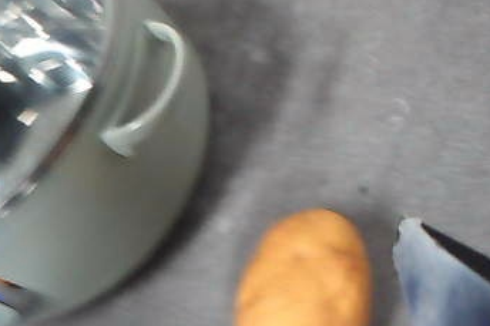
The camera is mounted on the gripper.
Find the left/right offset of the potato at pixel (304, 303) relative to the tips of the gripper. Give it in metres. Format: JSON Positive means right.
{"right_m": 0.06}

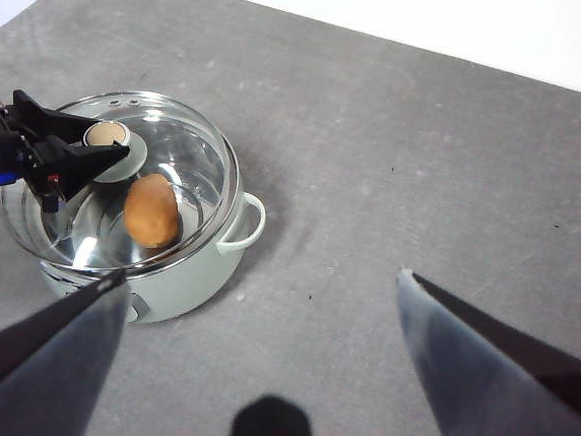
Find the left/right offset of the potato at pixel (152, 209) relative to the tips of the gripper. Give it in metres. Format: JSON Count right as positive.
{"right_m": -0.13}

